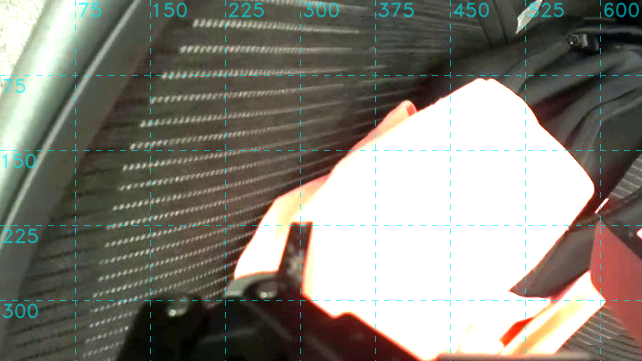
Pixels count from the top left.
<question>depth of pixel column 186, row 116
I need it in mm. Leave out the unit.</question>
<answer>186</answer>
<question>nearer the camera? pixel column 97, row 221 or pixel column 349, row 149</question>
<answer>pixel column 97, row 221</answer>
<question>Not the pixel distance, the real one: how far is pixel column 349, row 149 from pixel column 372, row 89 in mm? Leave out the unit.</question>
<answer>39</answer>
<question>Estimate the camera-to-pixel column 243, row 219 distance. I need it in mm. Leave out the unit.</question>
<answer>258</answer>
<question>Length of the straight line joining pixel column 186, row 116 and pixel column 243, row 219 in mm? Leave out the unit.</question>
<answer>85</answer>
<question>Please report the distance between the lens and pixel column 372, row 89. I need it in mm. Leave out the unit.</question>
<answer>270</answer>
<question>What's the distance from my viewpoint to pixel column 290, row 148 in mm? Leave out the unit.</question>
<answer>247</answer>
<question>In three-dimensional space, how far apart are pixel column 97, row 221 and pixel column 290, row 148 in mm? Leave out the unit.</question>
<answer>91</answer>
